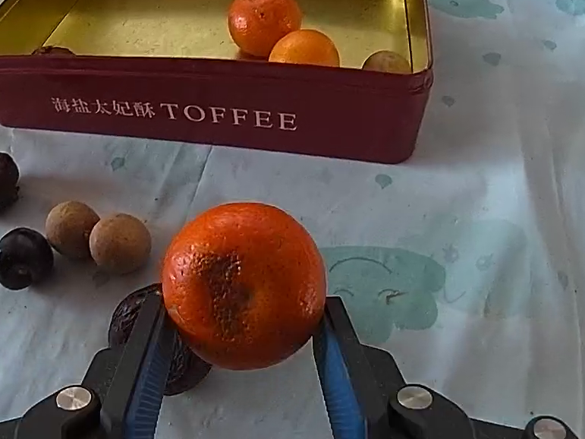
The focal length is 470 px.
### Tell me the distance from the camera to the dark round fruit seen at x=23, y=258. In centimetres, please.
approx. 17.3 centimetres

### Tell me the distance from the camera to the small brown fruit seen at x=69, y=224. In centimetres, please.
approx. 17.6 centimetres

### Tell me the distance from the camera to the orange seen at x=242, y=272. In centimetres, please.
approx. 10.2 centimetres

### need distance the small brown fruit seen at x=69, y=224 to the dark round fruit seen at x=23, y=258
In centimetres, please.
approx. 2.5 centimetres

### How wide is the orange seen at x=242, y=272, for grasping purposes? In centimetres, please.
approx. 3.7 centimetres

